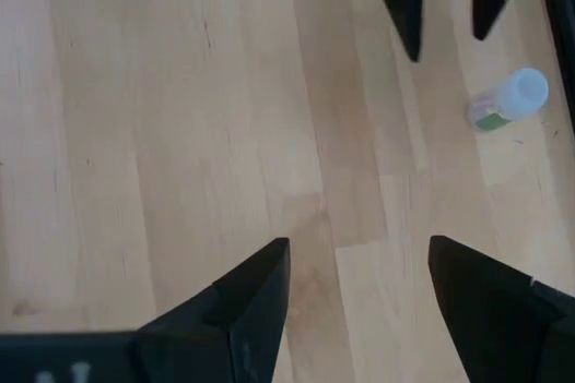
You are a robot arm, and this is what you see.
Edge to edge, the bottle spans 3.1 centimeters.
